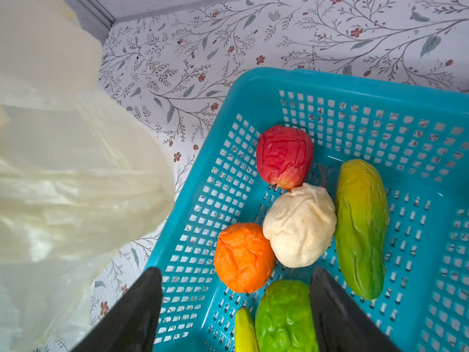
Input: If I exchange the positions of the orange @ (244, 259) and the bumpy green fruit @ (361, 198), which way does the bumpy green fruit @ (361, 198) travel in this photo, right or left?
Output: left
Input: Pushing the teal basket @ (466, 157) leftward: does that bring it nearer the image centre?
Output: yes
Input: As the camera sees it, on which side, right or left, is the orange @ (244, 259) free to be touched without a sideways swipe also catching the bumpy green fruit @ (361, 198)?
Output: left
